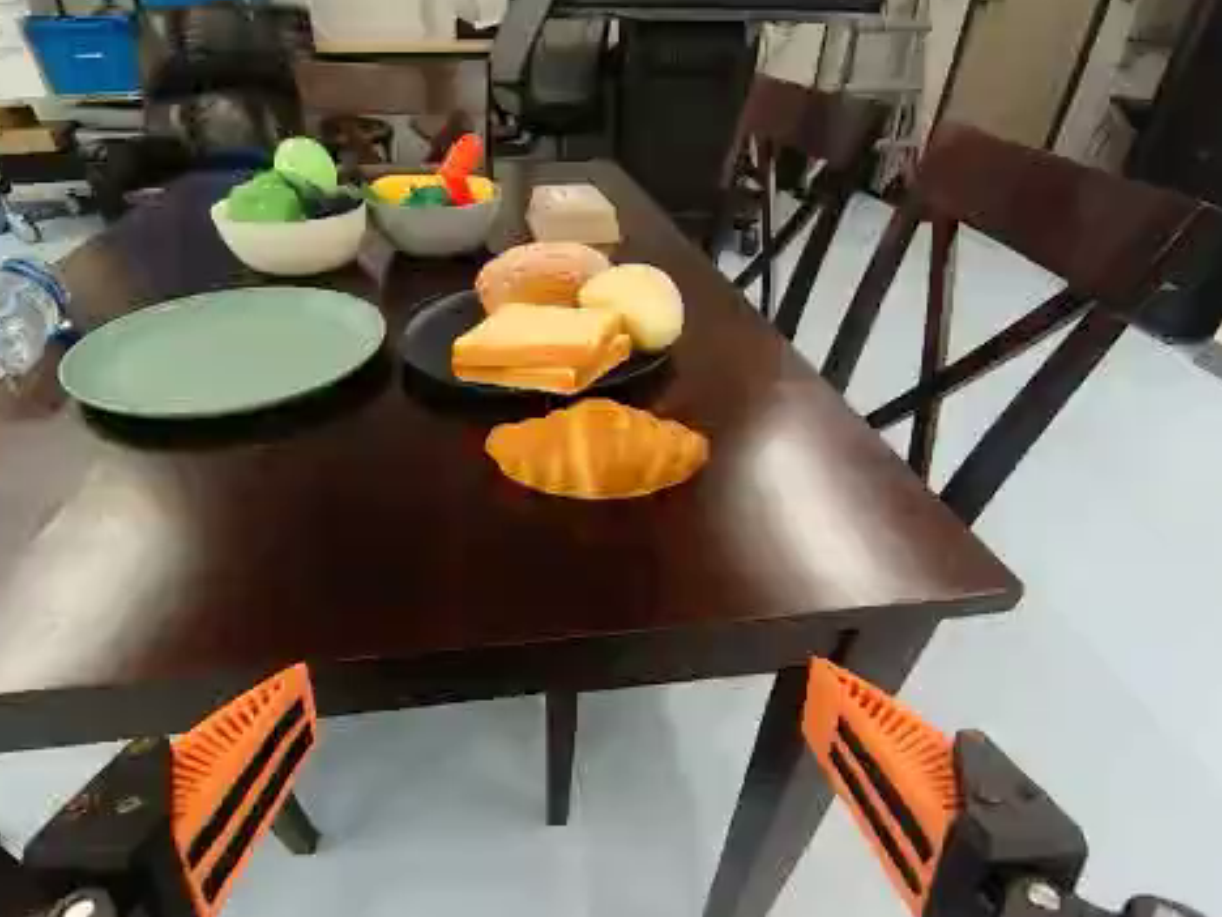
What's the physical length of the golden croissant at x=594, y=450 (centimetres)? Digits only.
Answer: 14.5
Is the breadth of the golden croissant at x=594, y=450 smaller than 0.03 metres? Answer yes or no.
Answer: no
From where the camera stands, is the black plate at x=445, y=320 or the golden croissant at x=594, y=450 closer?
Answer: golden croissant
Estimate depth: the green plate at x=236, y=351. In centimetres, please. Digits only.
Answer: 53.7
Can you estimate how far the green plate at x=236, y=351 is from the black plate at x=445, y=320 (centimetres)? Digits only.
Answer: 18.6
